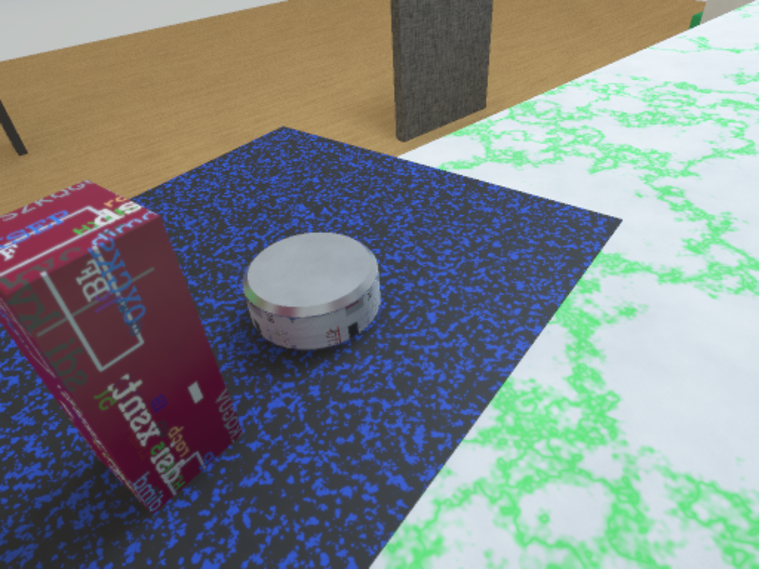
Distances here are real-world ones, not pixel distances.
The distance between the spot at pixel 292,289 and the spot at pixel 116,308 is 5 inches.
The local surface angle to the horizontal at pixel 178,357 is 90°.
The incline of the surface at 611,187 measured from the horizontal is 0°.
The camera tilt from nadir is 51°.
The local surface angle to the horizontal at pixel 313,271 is 0°.
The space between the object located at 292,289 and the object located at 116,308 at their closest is 2 inches.
